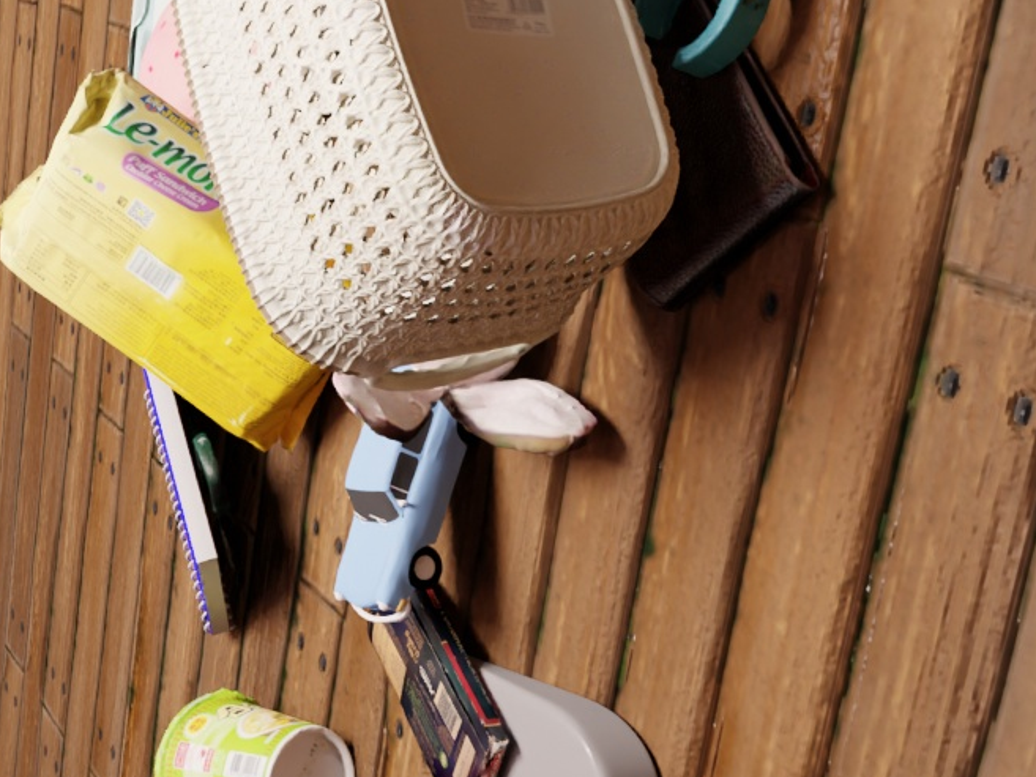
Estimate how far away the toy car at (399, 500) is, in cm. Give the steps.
Opposite edges: (440, 402), (366, 620)
Actual span ≈ 12.6 cm
Span in the image = √((440 − 366)² + (620 − 402)²) = 230 px
Focal length ≈ 1450 px
Distance = focal length × actual span / span in the image = 1450 × 12.6 / 230 = 79.4 cm
